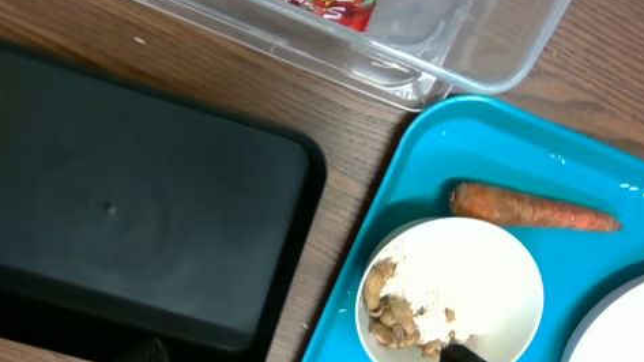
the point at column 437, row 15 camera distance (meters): 0.293
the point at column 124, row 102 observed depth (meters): 0.292
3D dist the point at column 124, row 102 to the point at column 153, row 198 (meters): 0.067
